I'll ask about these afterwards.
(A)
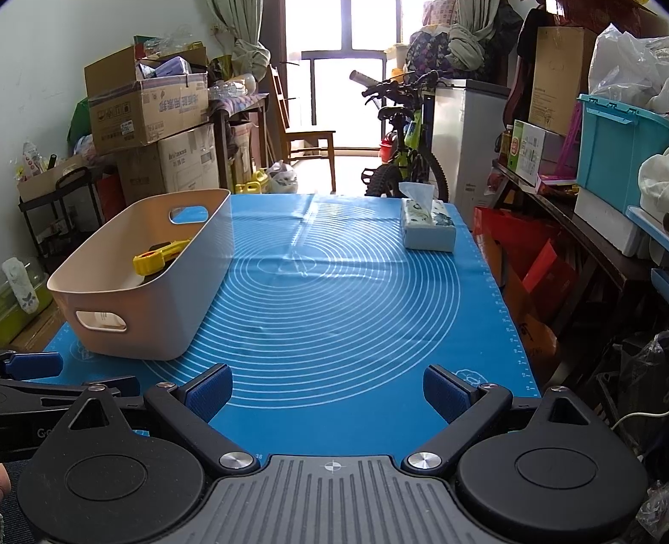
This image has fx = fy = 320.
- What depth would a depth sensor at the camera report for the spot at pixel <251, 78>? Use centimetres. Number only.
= 163
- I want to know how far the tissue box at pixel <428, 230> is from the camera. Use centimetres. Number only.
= 53
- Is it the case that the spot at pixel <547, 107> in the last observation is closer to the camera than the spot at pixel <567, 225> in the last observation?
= No
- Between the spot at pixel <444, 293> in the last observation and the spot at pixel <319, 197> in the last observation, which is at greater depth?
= spot at pixel <319, 197> in the last observation
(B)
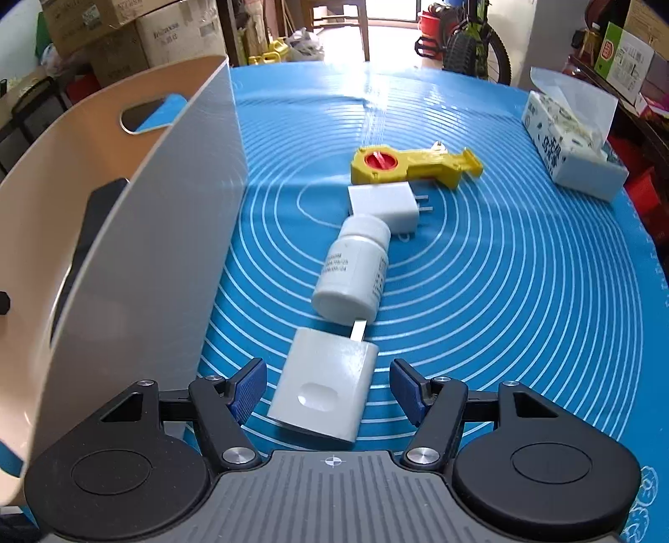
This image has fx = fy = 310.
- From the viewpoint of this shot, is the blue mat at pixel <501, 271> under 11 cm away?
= No
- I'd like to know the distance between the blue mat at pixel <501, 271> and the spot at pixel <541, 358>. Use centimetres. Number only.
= 7
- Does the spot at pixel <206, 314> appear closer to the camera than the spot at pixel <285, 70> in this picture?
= Yes
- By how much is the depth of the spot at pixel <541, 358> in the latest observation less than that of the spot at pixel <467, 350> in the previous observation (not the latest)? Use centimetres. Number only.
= 18
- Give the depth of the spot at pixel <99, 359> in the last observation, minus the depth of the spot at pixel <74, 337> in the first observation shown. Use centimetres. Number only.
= -28
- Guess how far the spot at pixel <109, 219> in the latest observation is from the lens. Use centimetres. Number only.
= 8
